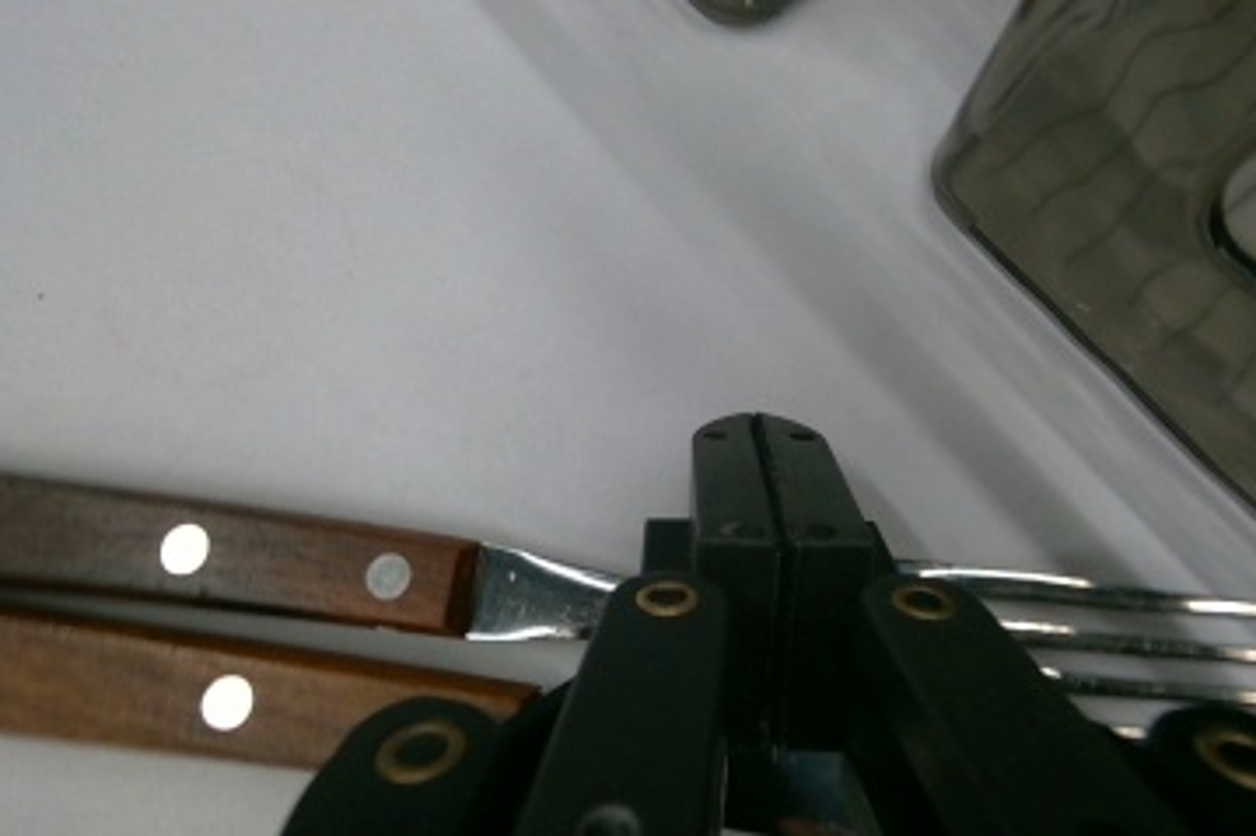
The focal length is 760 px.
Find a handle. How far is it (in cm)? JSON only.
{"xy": [29, 533], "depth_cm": 10.0}
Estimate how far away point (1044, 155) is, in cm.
10.5
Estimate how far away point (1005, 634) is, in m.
0.063
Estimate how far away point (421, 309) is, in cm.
11.9
